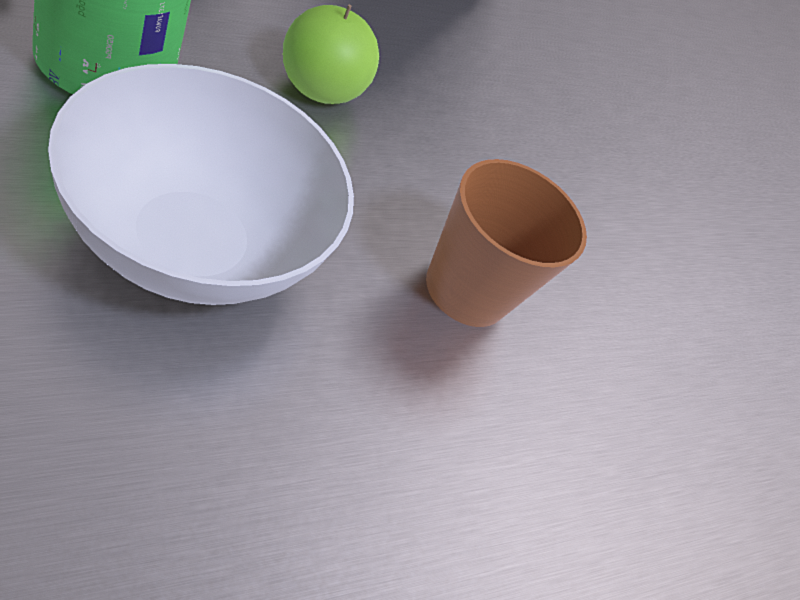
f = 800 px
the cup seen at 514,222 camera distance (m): 0.52
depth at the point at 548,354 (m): 0.53
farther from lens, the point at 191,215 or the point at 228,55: point at 228,55
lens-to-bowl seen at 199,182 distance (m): 0.49
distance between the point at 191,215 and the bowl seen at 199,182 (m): 0.03
